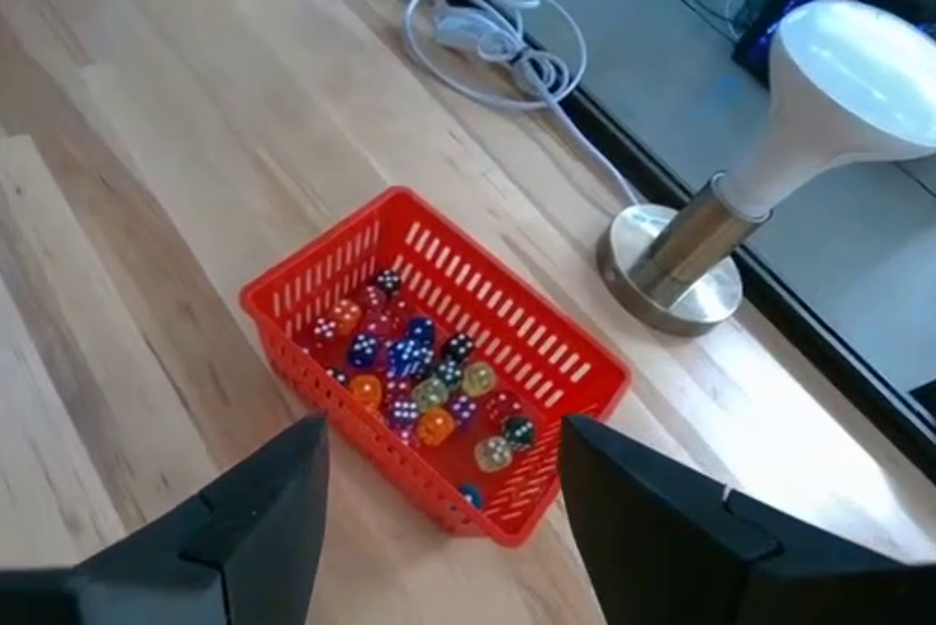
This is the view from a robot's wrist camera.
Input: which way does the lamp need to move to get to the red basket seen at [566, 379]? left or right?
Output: left
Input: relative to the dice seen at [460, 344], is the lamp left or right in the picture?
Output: right
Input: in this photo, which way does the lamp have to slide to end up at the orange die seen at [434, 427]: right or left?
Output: left
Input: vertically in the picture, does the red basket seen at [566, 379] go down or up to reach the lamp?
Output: up
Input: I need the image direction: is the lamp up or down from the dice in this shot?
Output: up
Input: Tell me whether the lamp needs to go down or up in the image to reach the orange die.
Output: down
